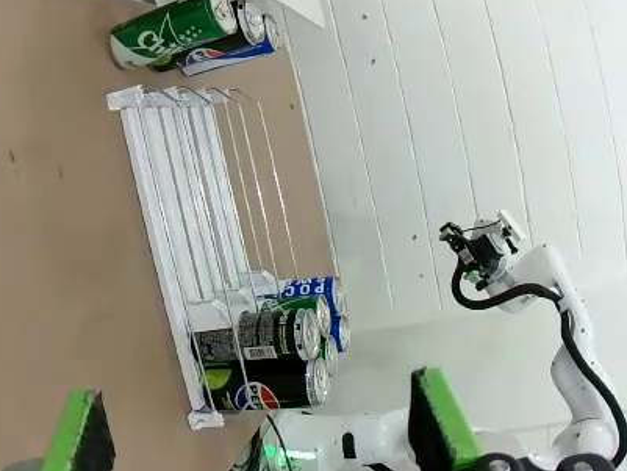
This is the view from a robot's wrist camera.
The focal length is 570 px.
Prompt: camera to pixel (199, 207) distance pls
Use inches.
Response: approx. 27.2 inches

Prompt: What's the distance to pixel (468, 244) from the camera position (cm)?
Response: approx. 112.1 centimetres

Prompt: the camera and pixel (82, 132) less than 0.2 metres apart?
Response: nope

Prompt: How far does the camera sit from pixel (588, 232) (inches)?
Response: approx. 79.3 inches

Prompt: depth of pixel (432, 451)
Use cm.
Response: approx. 12.2 centimetres

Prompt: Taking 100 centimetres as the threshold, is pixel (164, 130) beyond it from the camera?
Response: nope

